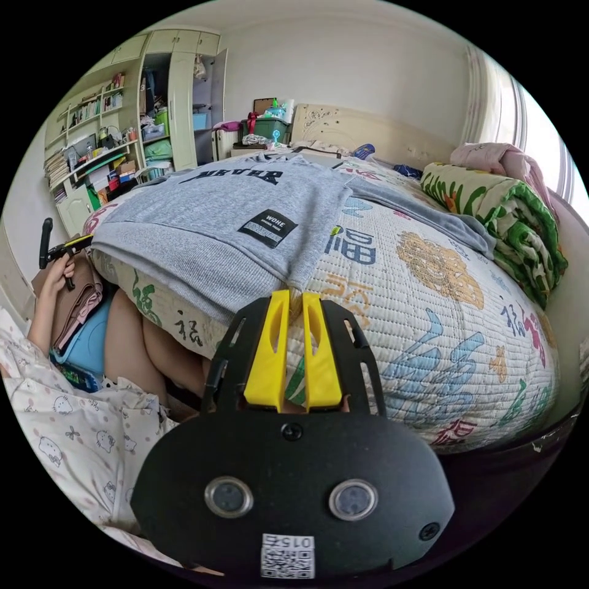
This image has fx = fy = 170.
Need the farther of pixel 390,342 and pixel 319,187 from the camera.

pixel 319,187

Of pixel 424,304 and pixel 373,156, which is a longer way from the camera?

pixel 373,156

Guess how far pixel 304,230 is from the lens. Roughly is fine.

14 in

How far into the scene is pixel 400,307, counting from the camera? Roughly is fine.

11 in

